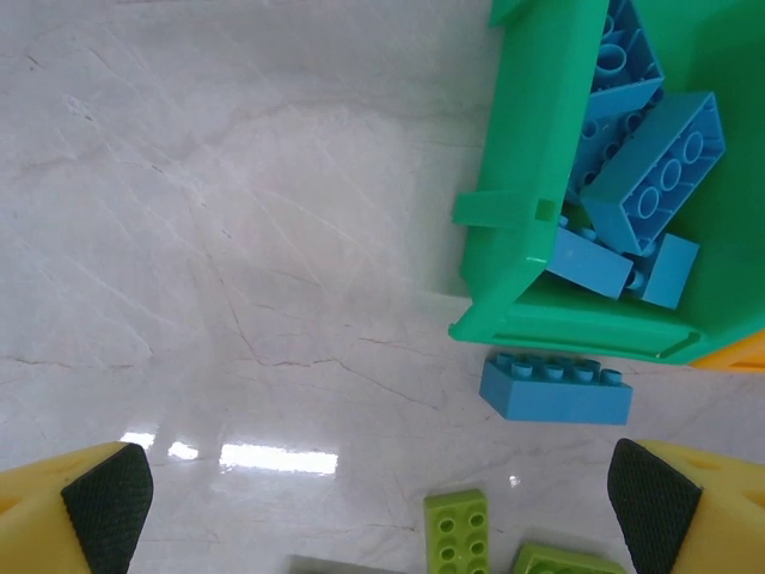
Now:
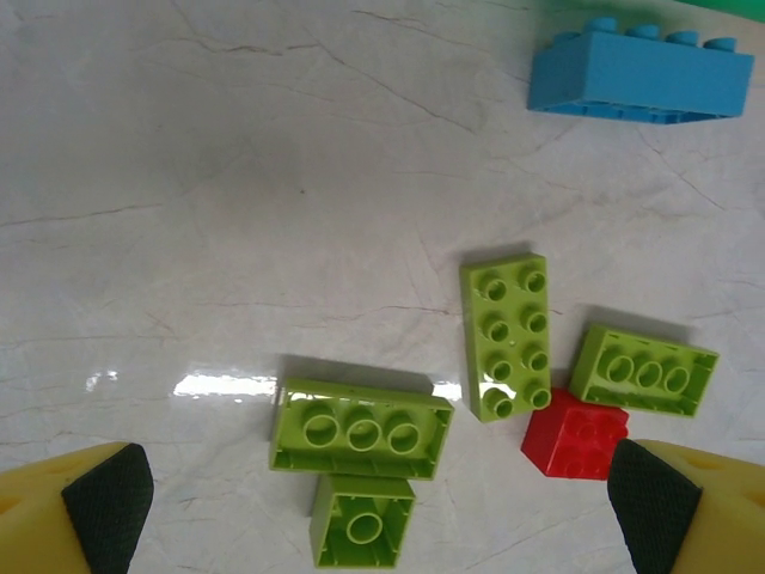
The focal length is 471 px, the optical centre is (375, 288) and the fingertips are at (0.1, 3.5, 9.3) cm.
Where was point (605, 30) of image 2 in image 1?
[522, 378]
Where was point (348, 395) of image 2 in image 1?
out of view
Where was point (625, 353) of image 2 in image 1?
[550, 568]
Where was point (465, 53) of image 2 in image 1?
[435, 360]
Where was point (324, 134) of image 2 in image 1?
[333, 413]
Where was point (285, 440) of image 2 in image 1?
out of view
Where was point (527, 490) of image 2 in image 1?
out of view
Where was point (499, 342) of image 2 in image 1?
[447, 560]
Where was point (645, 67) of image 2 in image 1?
[551, 400]
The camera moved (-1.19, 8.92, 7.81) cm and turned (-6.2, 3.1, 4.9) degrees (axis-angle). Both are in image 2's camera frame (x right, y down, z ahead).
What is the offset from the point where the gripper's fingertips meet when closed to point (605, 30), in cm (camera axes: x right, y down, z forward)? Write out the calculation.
In image 1: (522, 378)
Lens distortion: small
Corrected for the turn = (522, 378) rotated by (6.2, -3.1, -4.9) degrees = (498, 314)
Shift in y = 314 − 30 = 284 px
Pixels from centre = 314 − 288 = 26 px
Depth = (focal length × move down − pixels from centre × move ahead) / shift = (471 × 8.92 − 26 × 7.81) / 284 = (4201.32 − 203.06) / 284 = 3998.26 / 284 = 14.1 cm
Right of the camera = (x − centre x) × depth / focal length = (605 − 375) × 14.1 / 471 = 6.9 cm
Down from the camera = (y − centre y) × depth / focal length = (30 − 288) × 14.1 / 471 = -7.7 cm
From the fingertips = (right, down, depth) − fingertips = (6.9, -7.7, 14.1) − (0.1, 3.5, 9.3) = (6.8, -11.2, 4.8) cm
If I closed now, would that point be between the fingertips? no
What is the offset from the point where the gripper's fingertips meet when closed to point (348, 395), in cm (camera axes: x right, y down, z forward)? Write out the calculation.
In image 1: out of view, so can't triangulate
Depth ≈ 16.4 cm
Right of the camera = (x − centre x) × depth / focal length = (348 − 375) × 16.4 / 471 = -0.9 cm
Down from the camera = (y − centre y) × depth / focal length = (395 − 288) × 16.4 / 471 = 3.7 cm
From the fingertips = (right, down, depth) − fingertips = (-0.9, 3.7, 16.4) − (0.1, 3.5, 9.3) = (-1.0, 0.2, 7.1) cm
If I closed now, would that point be between the fingertips? no
